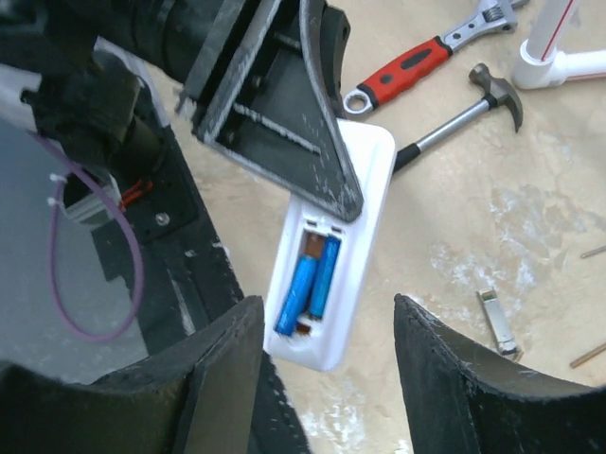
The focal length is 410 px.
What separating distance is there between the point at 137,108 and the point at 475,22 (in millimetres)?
398

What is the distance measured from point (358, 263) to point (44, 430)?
0.579 ft

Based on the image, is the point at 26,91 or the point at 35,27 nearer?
the point at 35,27

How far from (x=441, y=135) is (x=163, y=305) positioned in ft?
1.078

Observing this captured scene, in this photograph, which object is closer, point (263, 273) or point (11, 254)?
point (263, 273)

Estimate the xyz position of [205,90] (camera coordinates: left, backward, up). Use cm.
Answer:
(4.6, -20.1, 6.5)

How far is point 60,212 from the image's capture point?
0.486 metres

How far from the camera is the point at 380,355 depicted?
36.3 centimetres

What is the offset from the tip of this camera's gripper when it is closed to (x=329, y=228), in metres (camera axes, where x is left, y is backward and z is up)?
(-0.005, -0.062, 0.027)

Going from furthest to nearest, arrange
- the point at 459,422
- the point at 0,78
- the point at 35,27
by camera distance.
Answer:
the point at 0,78
the point at 35,27
the point at 459,422

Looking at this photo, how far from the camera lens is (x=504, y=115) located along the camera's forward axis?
0.411 m

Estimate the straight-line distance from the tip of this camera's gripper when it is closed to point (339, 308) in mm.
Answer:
66

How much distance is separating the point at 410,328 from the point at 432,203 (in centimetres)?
30.9

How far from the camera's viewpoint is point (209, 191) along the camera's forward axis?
0.454m

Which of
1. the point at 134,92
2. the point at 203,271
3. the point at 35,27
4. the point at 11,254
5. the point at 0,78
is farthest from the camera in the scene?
the point at 11,254

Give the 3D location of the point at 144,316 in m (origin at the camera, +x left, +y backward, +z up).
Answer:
(0.158, -0.421, -0.090)

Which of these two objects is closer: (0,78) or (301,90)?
(301,90)

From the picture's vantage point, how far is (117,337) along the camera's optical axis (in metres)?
0.421

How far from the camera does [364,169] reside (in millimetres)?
205

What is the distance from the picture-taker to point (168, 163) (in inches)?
18.52

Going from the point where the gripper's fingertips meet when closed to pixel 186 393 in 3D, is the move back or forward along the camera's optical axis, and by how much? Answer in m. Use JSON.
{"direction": "back", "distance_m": 0.080}

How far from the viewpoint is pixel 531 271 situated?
0.357 metres

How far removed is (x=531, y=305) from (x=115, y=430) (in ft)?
1.235

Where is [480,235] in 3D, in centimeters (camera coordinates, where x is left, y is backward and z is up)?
(-16.9, -37.8, -0.8)

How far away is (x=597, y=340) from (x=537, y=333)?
0.048 metres

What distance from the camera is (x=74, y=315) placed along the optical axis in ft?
1.440

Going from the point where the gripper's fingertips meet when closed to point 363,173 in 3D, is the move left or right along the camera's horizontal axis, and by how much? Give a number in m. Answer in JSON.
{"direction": "right", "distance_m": 0.021}
